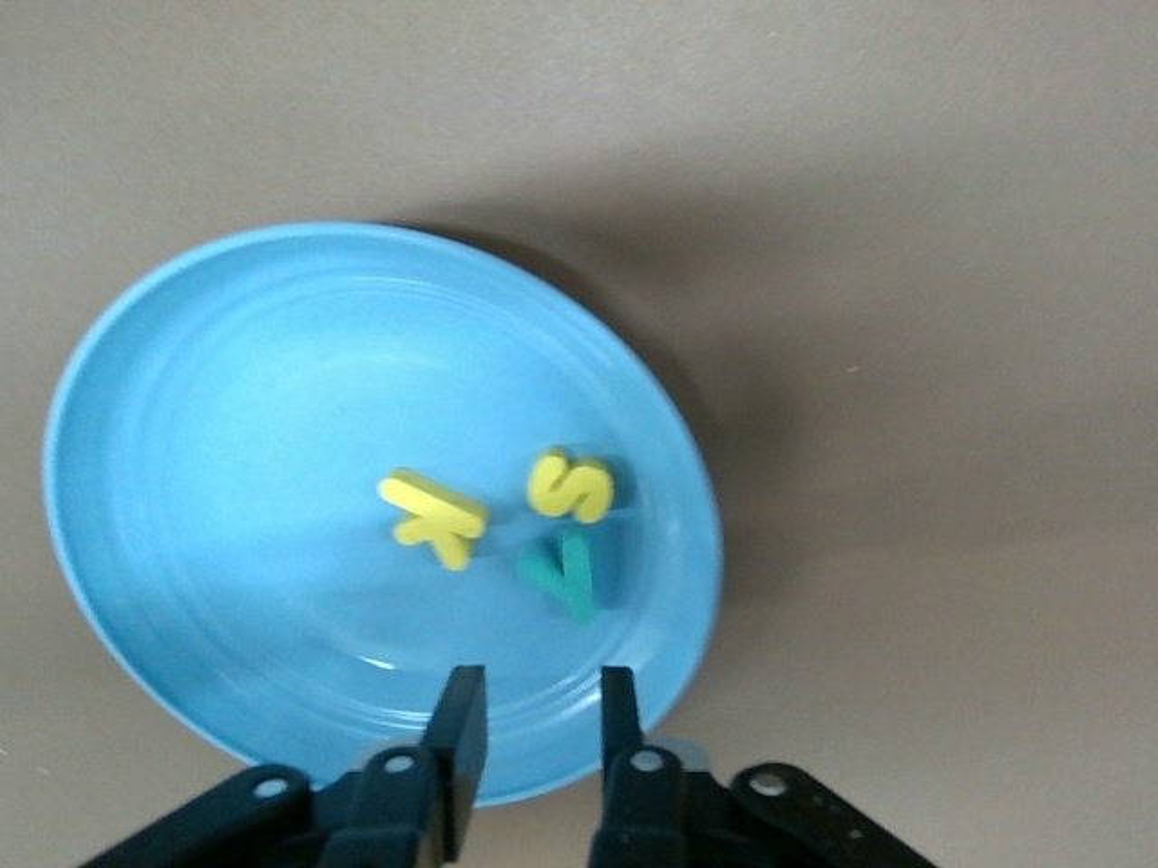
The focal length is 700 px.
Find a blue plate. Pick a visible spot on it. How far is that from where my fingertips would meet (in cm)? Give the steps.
Where the fingertips would meet: pixel (540, 706), depth: about 16.4 cm
Blue plate: pixel (236, 396), depth: about 20.4 cm
Forward = object depth - fingertip depth = 20.4 - 16.4 = 4.0 cm
Right of the fingertips: about -9.2 cm
Down from the fingertips: about -7.5 cm
Total distance = sqrt(forward^2 + right^2 + down^2) = sqrt(4.0^2 + (-9.2)^2 + (-7.5)^2) = 12.5 cm
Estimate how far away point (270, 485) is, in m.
0.21
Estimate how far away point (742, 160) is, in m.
0.18
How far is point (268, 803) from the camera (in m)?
0.10
